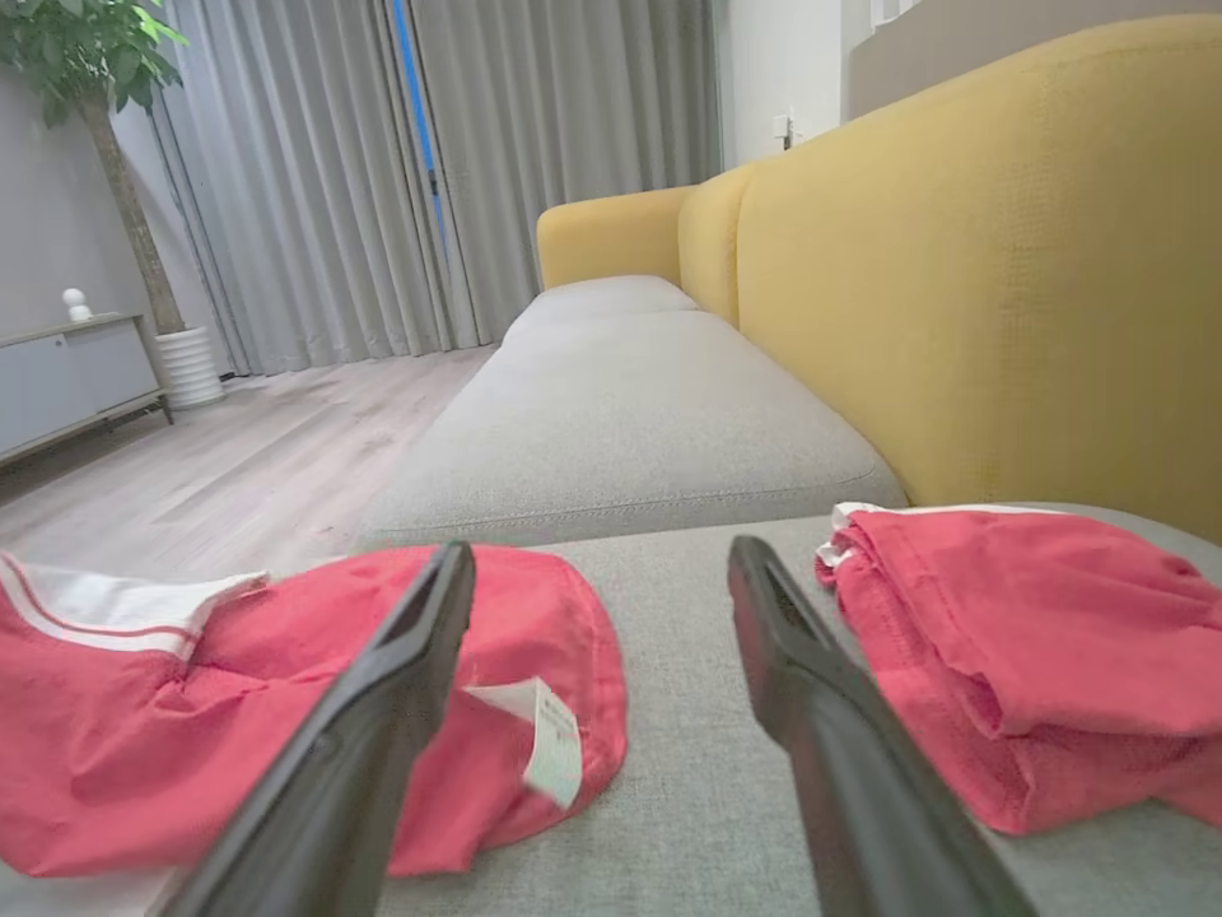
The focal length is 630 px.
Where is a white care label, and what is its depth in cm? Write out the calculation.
Position in the image: (526, 698)
Edges: (507, 684), (577, 791)
Apparent span = sqrt((577 - 507)^2 + (791 - 684)^2) = 128 px
Physical span: about 4.4 cm
Depth = focal length * physical span / apparent span = 630 * 4.4 / 128 = 21.7 cm
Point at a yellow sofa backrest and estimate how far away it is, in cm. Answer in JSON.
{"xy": [1053, 256], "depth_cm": 44.5}
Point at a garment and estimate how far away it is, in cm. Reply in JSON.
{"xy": [1092, 692], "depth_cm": 19.1}
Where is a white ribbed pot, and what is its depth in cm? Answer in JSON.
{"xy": [187, 348], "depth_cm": 287.9}
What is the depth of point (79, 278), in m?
2.646
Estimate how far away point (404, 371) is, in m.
3.144
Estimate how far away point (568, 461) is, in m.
0.630
